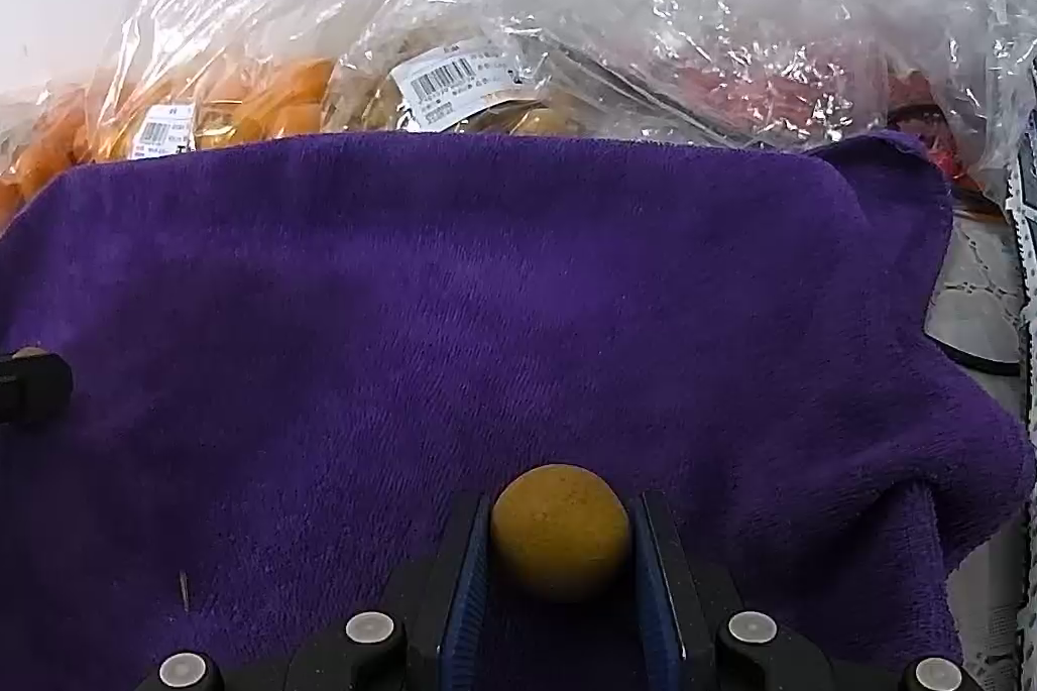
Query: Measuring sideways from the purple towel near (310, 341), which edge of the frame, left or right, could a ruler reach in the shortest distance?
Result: Left.
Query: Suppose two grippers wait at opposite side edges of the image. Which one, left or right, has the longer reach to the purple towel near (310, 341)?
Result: Right.
